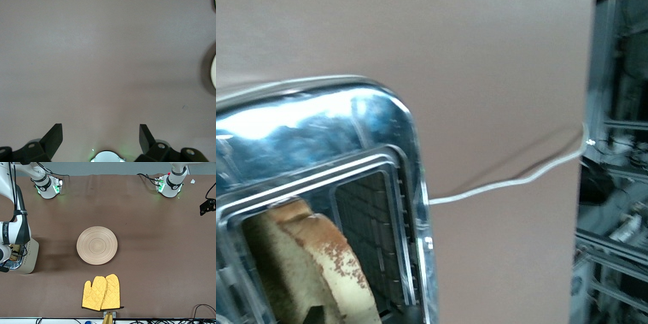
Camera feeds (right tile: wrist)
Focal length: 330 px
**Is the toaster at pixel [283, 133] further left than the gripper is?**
Yep

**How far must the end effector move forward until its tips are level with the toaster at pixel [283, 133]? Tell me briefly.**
The approach-axis offset between the TCP and the toaster at pixel [283, 133] is 8 mm.

